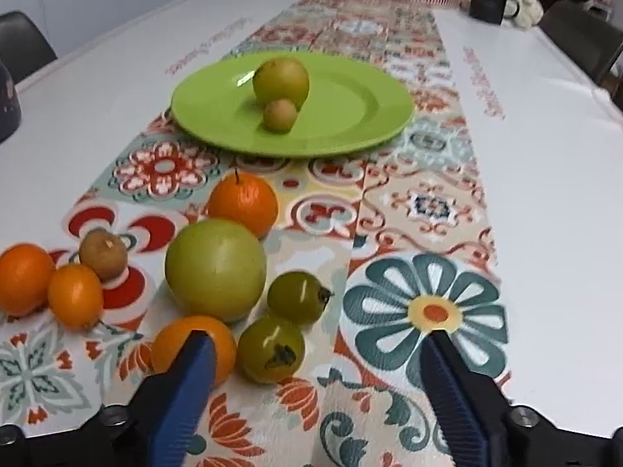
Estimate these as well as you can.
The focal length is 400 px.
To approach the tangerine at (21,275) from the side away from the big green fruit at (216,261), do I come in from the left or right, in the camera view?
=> Left
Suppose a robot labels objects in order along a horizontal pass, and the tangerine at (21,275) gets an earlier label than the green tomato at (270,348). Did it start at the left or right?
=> Left
